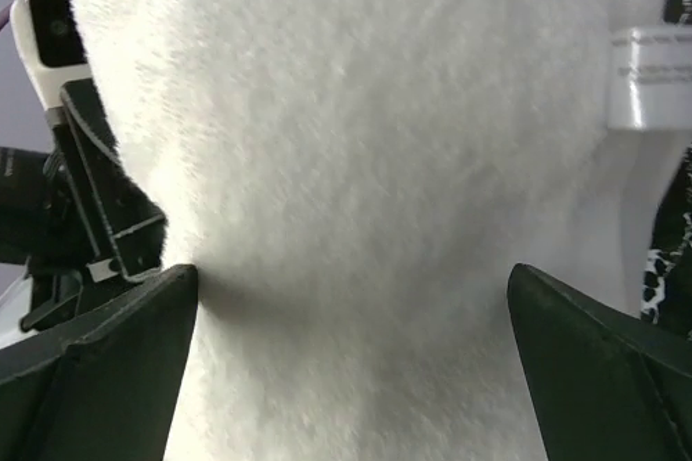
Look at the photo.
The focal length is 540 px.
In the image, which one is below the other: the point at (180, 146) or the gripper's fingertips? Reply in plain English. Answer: In the image, the gripper's fingertips are below the point at (180, 146).
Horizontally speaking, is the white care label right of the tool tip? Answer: yes
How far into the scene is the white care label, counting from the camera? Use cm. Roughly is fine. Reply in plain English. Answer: Depth: 14 centimetres.
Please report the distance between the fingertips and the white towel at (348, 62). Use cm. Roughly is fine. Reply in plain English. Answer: 6 centimetres from the fingertips.
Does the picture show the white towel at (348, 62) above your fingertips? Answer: Yes.
